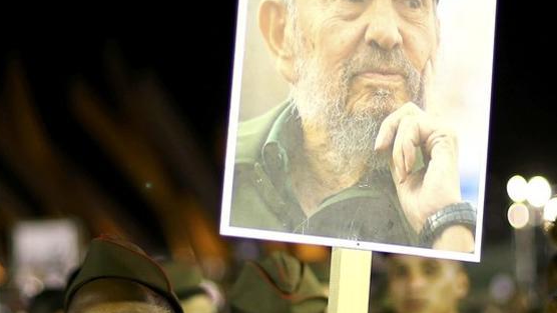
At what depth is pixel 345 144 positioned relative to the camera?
12.0 ft

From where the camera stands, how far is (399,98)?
12.2ft

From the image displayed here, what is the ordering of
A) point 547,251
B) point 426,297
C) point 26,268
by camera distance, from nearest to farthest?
point 426,297 < point 547,251 < point 26,268

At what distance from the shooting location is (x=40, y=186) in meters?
76.0

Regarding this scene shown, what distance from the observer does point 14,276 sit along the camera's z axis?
5455cm

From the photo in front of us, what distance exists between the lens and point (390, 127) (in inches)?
146

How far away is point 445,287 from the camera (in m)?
6.86

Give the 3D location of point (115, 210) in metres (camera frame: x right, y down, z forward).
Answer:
(-8.99, 2.99, 73.09)

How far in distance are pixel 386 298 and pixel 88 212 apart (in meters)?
65.9

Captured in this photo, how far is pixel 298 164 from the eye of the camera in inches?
143

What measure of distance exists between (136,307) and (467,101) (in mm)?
1093

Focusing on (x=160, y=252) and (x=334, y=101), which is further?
(x=160, y=252)

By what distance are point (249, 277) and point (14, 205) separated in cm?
7290

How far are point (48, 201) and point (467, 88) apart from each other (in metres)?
74.1

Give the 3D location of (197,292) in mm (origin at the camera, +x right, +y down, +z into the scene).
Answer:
(-454, 767, 7440)

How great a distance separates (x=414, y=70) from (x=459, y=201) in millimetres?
387

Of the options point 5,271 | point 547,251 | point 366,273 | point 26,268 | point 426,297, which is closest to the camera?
point 366,273

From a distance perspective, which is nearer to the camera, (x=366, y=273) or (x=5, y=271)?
(x=366, y=273)

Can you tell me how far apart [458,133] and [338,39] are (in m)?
0.43

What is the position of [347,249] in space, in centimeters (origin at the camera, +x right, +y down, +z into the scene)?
(19, 25, 357)

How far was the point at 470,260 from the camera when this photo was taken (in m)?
3.75

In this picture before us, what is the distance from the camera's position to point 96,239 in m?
3.62
